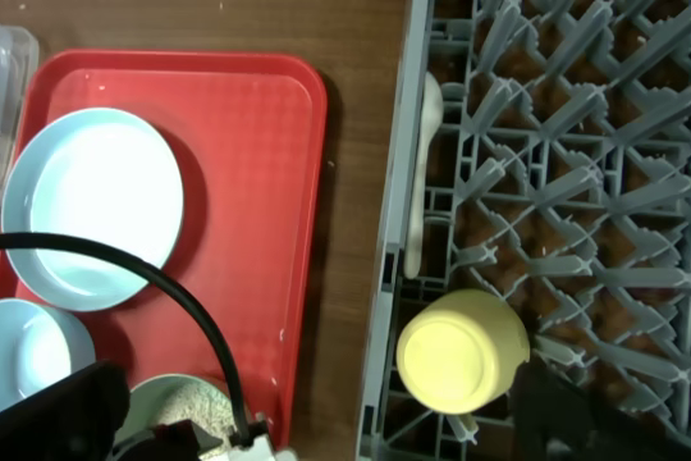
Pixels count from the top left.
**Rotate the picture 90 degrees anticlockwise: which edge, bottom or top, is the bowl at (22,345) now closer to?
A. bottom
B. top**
A.

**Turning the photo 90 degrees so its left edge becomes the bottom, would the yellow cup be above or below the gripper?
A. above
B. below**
A.

